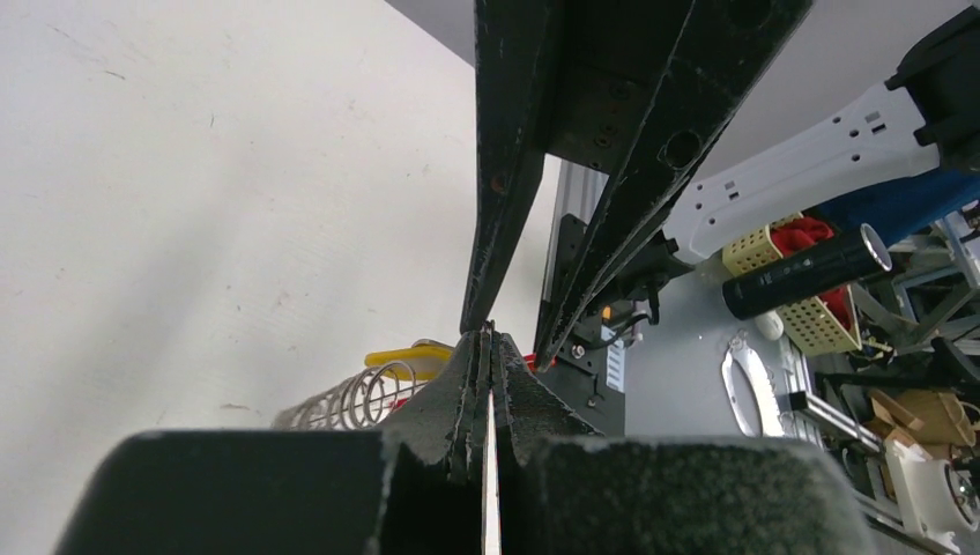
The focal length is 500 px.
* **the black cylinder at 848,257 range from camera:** 661 millimeters
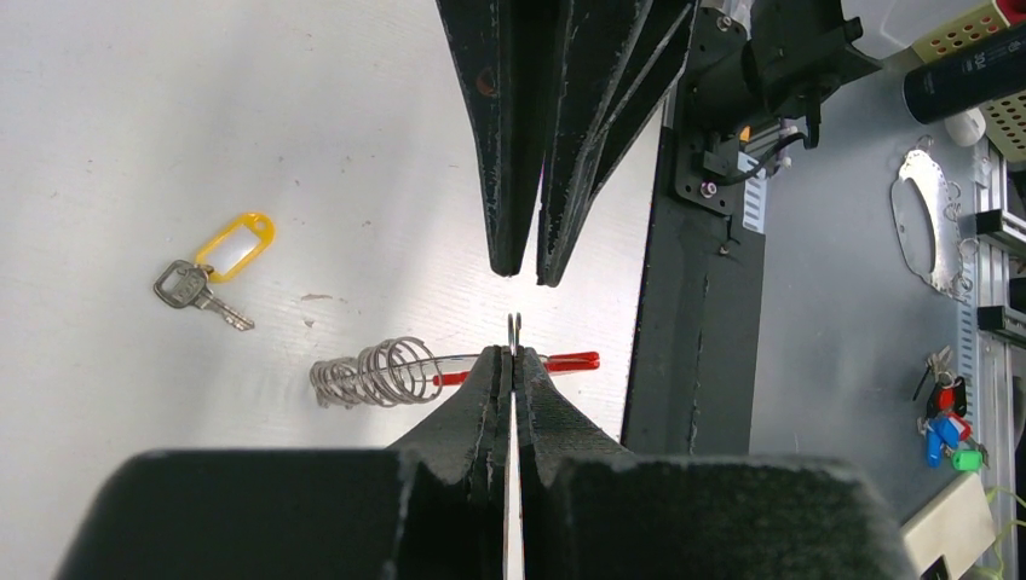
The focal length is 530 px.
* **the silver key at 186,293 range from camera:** 286 millimeters
